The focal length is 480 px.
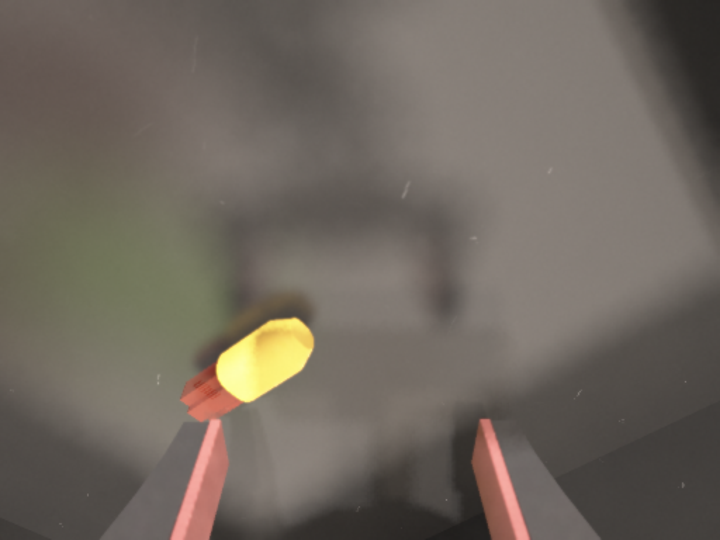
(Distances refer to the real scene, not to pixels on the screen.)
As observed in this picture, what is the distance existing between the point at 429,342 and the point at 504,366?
25 millimetres

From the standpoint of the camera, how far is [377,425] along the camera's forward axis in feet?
0.497

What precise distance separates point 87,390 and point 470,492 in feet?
0.435

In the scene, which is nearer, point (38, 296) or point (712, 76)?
point (712, 76)

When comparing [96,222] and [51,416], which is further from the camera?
[51,416]

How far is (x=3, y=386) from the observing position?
136 millimetres

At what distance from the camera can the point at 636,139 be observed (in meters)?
0.105

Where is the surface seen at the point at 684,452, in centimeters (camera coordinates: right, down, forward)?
(10.2, 5.7, 14.9)

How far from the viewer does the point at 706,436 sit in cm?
14.8

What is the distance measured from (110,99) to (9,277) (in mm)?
55

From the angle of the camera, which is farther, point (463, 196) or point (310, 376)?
point (310, 376)

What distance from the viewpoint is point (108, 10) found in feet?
0.288

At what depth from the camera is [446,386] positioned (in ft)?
0.471

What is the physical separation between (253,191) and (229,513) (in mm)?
128

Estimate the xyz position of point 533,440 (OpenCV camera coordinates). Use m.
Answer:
(0.058, 0.057, 0.159)

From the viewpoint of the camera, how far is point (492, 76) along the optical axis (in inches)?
3.81

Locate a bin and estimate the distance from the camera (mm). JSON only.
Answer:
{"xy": [376, 227], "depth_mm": 114}

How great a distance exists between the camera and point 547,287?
0.412 ft

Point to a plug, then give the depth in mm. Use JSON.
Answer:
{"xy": [249, 369], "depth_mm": 119}
